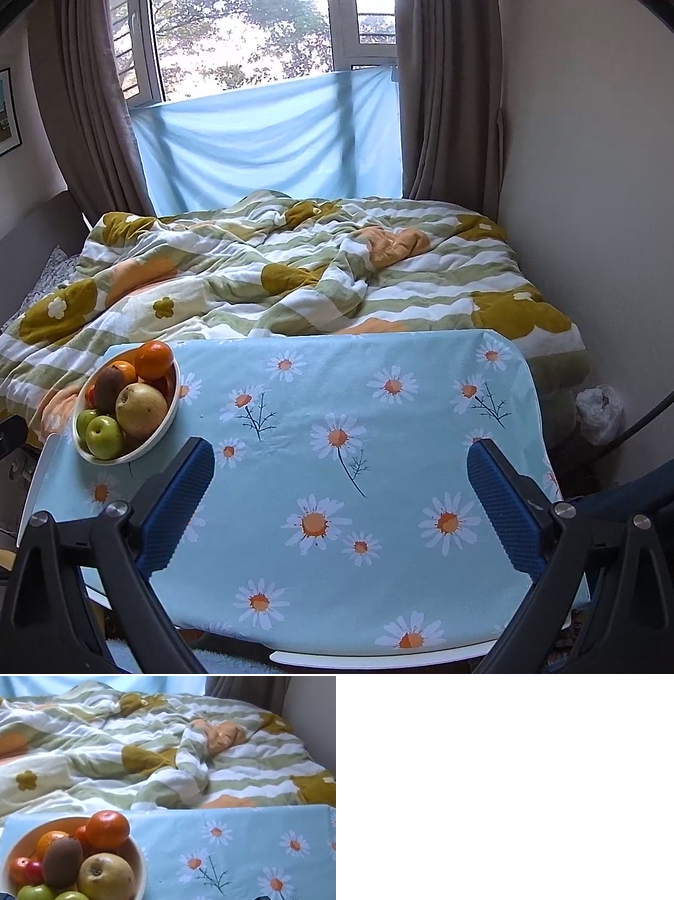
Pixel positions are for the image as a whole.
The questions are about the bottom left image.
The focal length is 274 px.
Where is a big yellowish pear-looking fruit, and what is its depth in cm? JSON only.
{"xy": [105, 881], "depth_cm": 30.1}
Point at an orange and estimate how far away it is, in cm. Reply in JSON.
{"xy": [108, 829], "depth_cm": 34.3}
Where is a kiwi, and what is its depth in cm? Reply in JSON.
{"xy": [61, 861], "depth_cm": 31.4}
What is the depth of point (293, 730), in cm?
110.6
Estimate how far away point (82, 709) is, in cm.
105.5
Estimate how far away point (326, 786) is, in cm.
66.0
